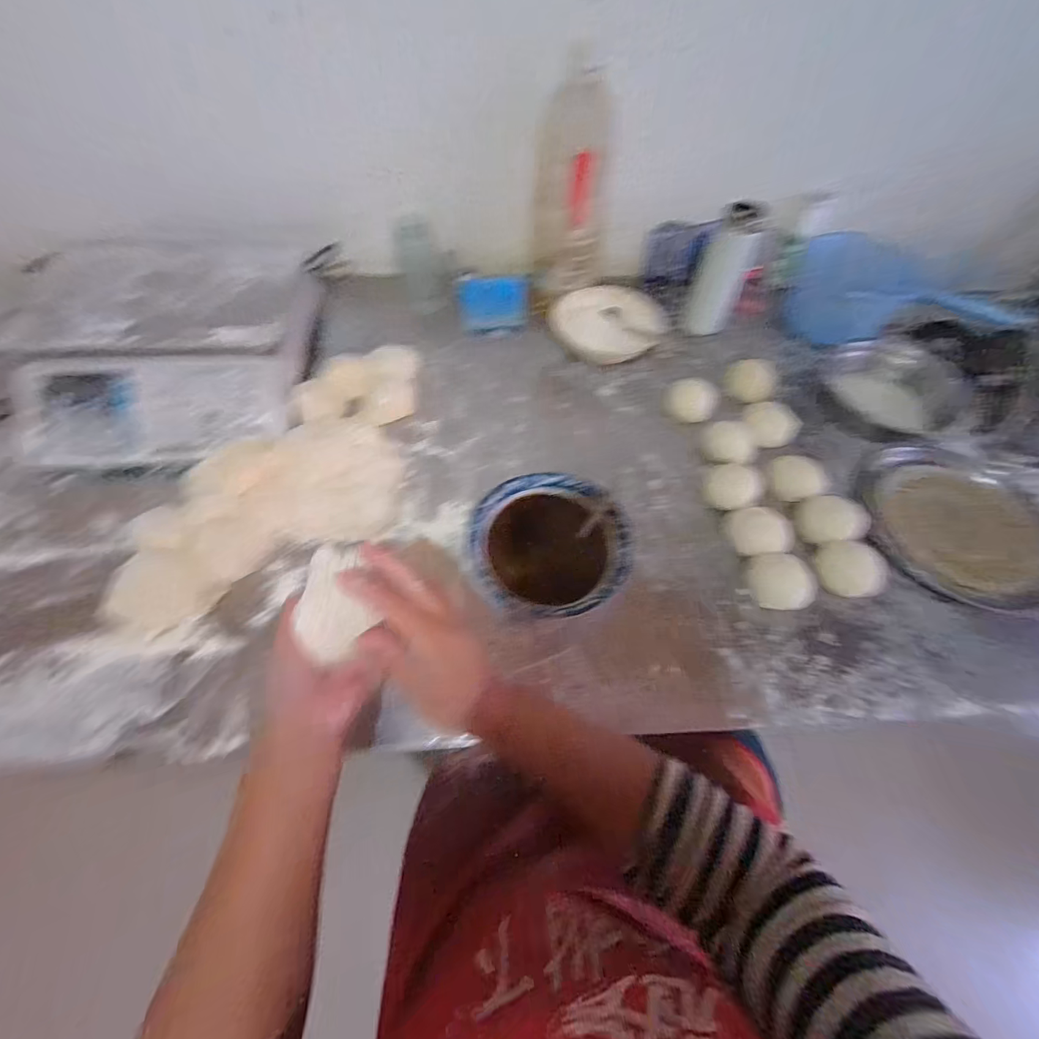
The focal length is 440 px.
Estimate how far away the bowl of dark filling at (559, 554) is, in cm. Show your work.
Edge pixels: (466, 545), (631, 545)
True span: about 18.9 cm
Span in the image = 631 - 466 = 165 px
Depth = focal length * true span / span in the image = 440 * 18.9 / 165 = 50.4 cm
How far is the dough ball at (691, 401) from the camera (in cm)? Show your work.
Edge pixels: (664, 401), (718, 401)
True span: about 8.1 cm
Span in the image = 718 - 664 = 54 px
Depth = focal length * true span / span in the image = 440 * 8.1 / 54 = 66.0 cm
